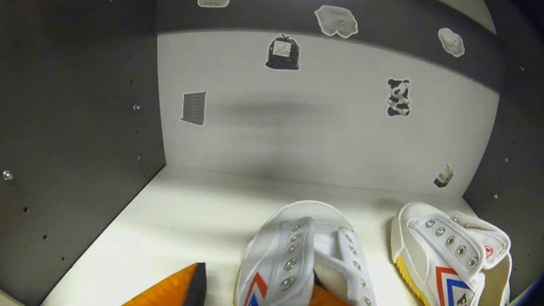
Input: what is distance of the shelf at column 147, row 236 to the camera
Measure in millimetres.
Output: Maybe 179 millimetres.
Input: the point at column 178, row 205 vs the point at column 215, row 285, which is further away
Output: It would be the point at column 178, row 205.
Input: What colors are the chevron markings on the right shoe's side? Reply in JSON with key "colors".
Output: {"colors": ["red", "blue"]}
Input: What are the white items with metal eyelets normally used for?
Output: Wearing on the feet
Input: Which is the far one, the shoe cabinet at column 48, row 115 or the point at column 203, row 181?
Output: The farther one is the point at column 203, row 181.
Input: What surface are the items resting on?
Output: A white shelf-like surface
